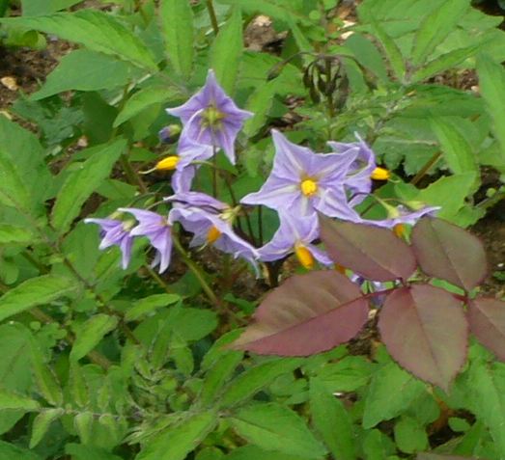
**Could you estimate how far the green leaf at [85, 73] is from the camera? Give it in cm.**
47.7 cm

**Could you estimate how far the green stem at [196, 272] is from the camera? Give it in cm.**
44.5 cm

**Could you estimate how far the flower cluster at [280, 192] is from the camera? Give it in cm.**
38.1 cm

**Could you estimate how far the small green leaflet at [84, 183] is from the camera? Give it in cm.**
40.4 cm

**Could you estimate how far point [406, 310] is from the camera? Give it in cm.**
30.9 cm

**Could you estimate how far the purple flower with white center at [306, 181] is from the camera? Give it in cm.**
38.1 cm

